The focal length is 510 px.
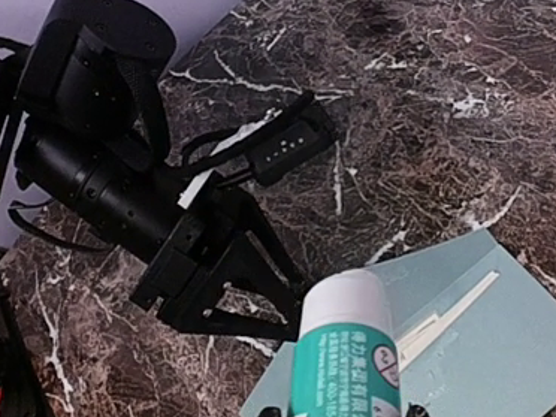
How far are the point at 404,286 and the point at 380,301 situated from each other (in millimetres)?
253

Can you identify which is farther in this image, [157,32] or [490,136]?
[490,136]

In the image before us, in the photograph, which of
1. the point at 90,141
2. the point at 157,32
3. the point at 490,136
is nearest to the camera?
the point at 157,32

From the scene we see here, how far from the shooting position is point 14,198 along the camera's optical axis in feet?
2.128

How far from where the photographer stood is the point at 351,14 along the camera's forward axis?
542 millimetres

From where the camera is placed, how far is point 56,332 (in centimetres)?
49.7

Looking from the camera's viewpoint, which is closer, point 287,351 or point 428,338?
point 428,338

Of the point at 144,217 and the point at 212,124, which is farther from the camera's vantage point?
the point at 212,124

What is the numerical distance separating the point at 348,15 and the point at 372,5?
0.098ft

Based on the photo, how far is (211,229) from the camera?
11.27 inches

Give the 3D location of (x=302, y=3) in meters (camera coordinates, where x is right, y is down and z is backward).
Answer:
(0.027, -0.253, -0.600)

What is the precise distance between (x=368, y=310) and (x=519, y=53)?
0.393 metres

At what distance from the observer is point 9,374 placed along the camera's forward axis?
48.3 centimetres

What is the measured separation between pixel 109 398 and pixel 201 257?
0.227 metres

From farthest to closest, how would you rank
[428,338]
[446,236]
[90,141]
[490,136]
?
[490,136] > [446,236] > [428,338] > [90,141]

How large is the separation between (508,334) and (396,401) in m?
0.245

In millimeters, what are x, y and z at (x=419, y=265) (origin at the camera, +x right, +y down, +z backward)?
(100, 41, -353)

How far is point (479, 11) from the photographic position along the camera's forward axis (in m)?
0.456

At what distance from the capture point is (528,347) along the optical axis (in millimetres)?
286

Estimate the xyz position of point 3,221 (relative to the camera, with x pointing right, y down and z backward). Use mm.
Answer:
(-392, 25, -664)

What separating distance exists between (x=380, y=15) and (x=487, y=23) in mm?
125

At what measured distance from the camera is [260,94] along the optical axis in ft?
1.766

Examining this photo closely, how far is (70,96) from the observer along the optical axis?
24.6 cm
